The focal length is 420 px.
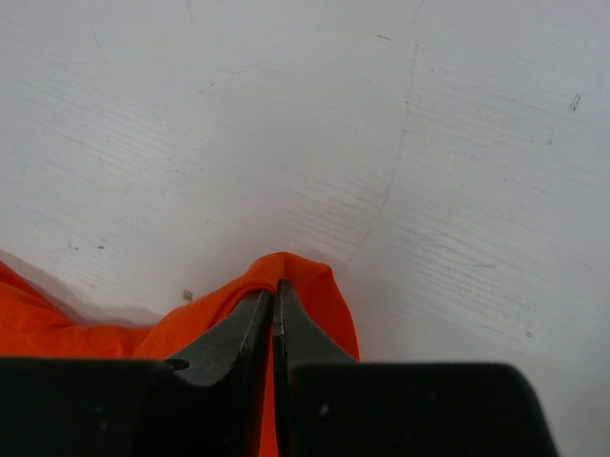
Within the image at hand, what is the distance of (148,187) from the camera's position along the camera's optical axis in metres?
0.213

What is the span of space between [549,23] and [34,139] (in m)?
0.262

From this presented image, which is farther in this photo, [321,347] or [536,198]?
[536,198]

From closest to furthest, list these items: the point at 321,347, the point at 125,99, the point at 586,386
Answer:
1. the point at 321,347
2. the point at 586,386
3. the point at 125,99

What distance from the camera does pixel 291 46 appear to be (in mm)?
203

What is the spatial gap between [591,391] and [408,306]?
8.4 cm

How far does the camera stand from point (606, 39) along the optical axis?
181 mm

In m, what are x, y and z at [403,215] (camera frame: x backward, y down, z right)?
(-0.193, -0.006, 0.045)

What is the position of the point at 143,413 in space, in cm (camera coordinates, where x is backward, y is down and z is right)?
(-3.0, 1.4, -1.2)

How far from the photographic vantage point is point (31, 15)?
0.227 metres

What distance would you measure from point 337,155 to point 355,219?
31 mm

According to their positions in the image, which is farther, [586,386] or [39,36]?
[39,36]

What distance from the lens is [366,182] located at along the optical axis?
19.6 cm

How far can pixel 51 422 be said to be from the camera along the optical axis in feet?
0.095

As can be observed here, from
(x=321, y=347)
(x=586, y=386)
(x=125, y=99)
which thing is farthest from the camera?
(x=125, y=99)

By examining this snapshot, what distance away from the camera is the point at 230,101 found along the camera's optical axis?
0.207 m

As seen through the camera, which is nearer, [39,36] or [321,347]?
[321,347]

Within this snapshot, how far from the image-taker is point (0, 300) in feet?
0.698

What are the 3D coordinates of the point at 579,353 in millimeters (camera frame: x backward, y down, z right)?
(-180, 54, 118)

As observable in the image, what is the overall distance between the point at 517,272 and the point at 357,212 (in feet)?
0.245

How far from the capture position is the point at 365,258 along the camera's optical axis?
195mm

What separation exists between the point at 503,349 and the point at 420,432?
0.586 ft

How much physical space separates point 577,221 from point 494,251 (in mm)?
36
